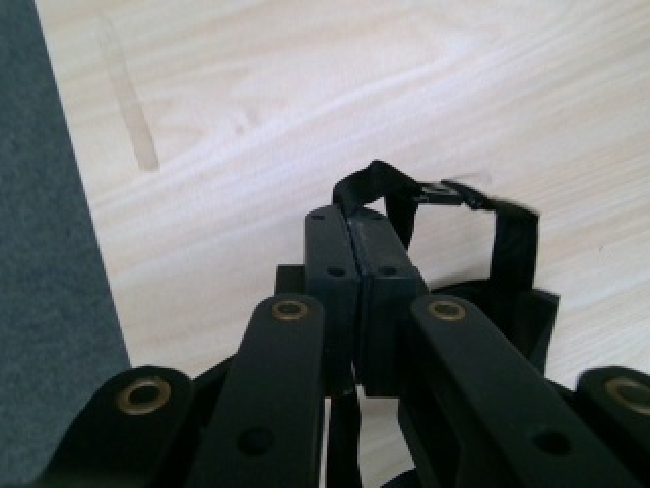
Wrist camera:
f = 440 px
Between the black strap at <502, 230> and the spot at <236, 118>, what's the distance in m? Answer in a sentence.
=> The black strap at <502, 230> and the spot at <236, 118> are 0.128 meters apart.
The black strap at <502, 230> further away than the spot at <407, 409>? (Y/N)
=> Y.
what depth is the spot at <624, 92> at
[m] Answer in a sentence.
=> The distance from the camera to the spot at <624, 92> is 0.199 meters.
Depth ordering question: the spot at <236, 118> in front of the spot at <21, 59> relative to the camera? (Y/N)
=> Y.
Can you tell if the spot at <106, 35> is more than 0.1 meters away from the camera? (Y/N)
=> Y.
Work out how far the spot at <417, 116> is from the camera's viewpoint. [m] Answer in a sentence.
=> The distance between the lens and the spot at <417, 116> is 0.199 meters.
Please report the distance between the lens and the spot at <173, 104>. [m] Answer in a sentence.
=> The depth at the spot at <173, 104> is 0.205 meters.
